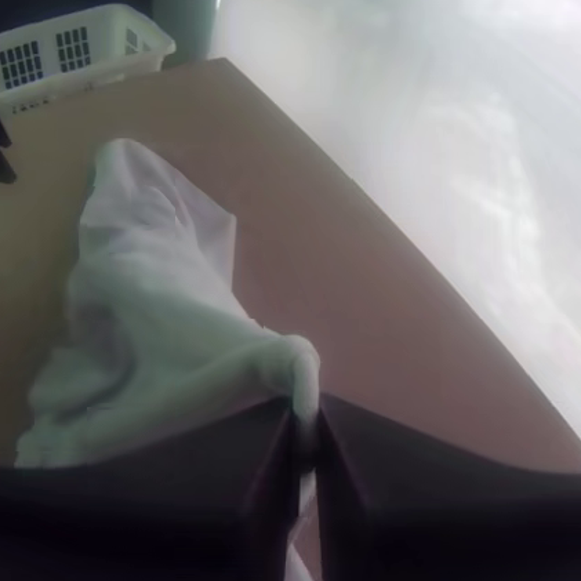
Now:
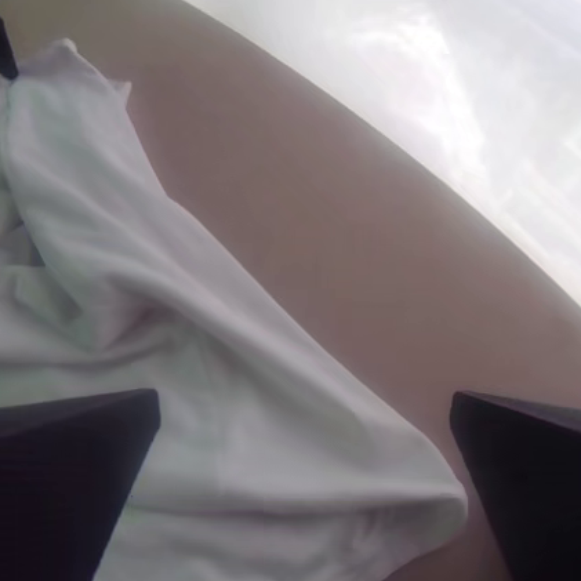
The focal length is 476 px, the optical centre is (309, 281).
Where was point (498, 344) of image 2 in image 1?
hidden
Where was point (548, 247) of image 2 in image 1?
out of view
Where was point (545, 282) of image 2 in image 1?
out of view
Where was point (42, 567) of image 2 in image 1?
on the gripper
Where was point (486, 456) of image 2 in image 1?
on the gripper
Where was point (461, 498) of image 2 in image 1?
out of view
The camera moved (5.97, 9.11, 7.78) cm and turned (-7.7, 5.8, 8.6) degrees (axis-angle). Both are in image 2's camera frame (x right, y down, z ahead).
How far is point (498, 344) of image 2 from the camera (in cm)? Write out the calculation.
In image 1: hidden, so can't triangulate
Depth by eye ~ 38.2 cm
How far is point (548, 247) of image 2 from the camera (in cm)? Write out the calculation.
In image 1: out of view, so can't triangulate
Depth by eye ~ 59.1 cm
